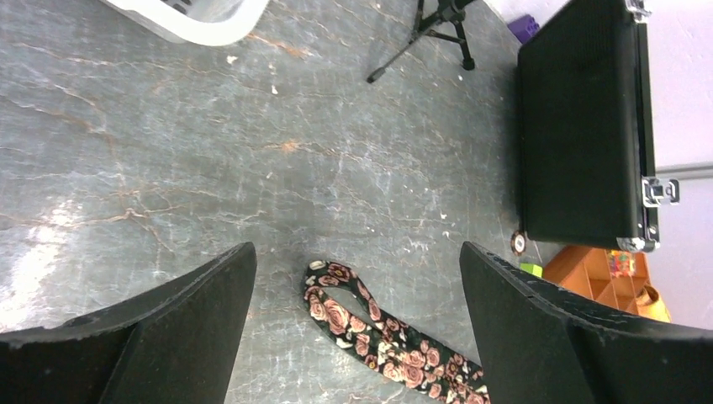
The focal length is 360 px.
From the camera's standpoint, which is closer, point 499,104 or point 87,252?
point 87,252

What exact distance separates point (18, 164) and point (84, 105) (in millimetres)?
59

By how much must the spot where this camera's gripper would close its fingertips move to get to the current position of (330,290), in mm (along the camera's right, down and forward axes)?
(-31, 74, 234)

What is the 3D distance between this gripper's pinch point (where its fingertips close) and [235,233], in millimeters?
216

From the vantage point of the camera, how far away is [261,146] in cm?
35.0

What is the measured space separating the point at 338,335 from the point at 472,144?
327 mm

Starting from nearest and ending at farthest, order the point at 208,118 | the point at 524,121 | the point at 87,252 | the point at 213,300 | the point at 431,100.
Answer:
the point at 213,300 < the point at 87,252 < the point at 208,118 < the point at 431,100 < the point at 524,121

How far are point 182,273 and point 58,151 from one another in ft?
0.42

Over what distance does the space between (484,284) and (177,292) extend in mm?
90

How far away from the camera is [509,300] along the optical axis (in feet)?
0.32

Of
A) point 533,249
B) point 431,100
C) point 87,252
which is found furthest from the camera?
point 533,249

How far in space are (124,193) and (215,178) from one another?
0.07 meters

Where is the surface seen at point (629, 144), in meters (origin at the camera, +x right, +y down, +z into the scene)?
(0.262, -0.058, 0.353)

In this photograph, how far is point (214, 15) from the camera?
0.862 feet

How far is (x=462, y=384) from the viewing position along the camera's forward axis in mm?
482

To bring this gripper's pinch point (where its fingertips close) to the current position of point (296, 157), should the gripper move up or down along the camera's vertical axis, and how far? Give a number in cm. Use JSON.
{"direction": "up", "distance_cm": 6.5}

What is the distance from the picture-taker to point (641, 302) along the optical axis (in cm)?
73.2

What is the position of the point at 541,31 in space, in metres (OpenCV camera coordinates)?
(0.244, -0.234, 0.491)

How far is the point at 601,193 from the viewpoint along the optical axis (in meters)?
0.39

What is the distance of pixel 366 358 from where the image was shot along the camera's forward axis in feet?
1.31

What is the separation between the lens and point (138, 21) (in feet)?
0.96

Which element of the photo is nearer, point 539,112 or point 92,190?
point 92,190

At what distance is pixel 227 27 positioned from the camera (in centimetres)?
23.3

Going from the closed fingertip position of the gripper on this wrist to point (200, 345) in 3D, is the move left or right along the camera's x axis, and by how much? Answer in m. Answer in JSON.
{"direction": "left", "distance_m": 0.041}

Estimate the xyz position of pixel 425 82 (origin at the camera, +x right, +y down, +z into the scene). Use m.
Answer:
(0.084, -0.159, 0.480)

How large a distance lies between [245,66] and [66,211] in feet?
0.62

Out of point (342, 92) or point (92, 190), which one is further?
point (342, 92)
